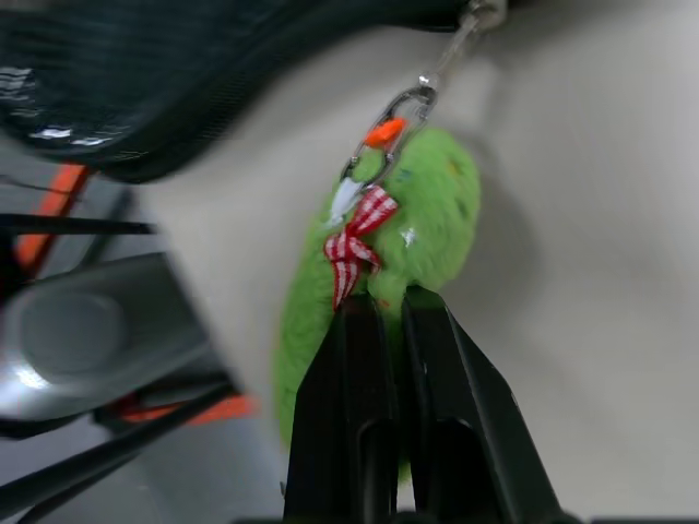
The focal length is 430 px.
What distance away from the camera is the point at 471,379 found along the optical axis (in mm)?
68

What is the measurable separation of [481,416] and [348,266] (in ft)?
0.136

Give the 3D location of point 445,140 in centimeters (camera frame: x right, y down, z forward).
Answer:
(2.3, -2.7, 9.6)

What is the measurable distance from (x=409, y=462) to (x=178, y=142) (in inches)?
4.86

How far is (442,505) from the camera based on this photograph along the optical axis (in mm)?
63

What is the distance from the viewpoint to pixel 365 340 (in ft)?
0.240

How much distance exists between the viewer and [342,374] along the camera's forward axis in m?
0.069

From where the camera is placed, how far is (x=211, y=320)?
0.151m

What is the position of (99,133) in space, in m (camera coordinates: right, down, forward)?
(-0.076, -0.040, 0.133)

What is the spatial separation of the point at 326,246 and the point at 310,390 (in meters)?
0.036

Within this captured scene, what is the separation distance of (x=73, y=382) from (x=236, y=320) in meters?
0.190

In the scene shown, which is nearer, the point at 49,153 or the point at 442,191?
the point at 442,191

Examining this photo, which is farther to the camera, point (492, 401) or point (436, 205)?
point (436, 205)

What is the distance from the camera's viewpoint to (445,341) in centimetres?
7.3

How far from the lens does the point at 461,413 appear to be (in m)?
0.062

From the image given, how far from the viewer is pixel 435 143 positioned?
0.095 metres

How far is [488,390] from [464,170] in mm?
49

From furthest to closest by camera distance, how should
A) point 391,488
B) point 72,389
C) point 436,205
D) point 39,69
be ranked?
point 72,389 > point 39,69 > point 436,205 > point 391,488

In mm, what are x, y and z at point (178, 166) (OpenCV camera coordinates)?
(-59, -34, 153)

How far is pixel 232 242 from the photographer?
0.495 feet

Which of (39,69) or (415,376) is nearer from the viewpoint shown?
(415,376)

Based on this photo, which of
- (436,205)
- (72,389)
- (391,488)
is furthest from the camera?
(72,389)
